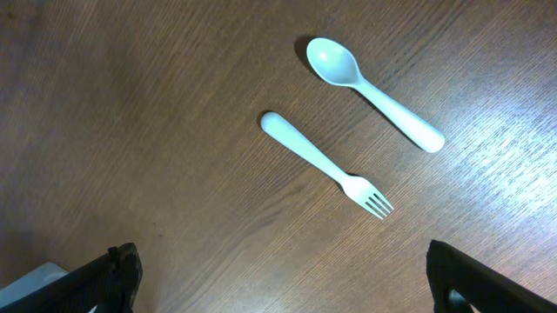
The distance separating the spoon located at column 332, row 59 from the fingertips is 21.2 centimeters.
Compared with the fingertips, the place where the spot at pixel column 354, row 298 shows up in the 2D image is lower.
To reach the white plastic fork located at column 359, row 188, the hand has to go right.
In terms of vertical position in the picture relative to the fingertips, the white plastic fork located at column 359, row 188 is further up.
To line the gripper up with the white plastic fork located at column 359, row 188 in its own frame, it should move 8.5 centimeters to the right and 8.1 centimeters down.
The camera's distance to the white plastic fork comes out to 29.2 centimeters.
